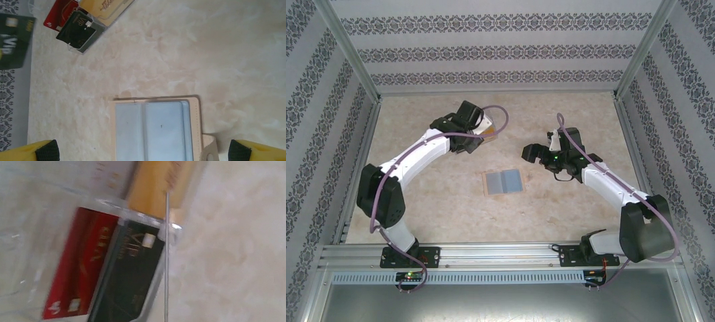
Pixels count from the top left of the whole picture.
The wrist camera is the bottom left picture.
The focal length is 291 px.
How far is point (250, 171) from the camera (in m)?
0.236
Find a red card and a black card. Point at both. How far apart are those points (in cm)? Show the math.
Red card: pixel (77, 259), depth ≈ 21.5 cm
Black card: pixel (126, 274), depth ≈ 22.9 cm
Difference in the image plane ≈ 3.7 cm
Depth difference = 22.9 - 21.5 = 1.4 cm
Straight-line distance = sqrt(difference in the image plane^2 + depth difference^2) = sqrt(3.7^2 + 1.4^2) = 4.0 cm
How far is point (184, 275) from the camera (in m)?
0.251
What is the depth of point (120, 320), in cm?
23.8
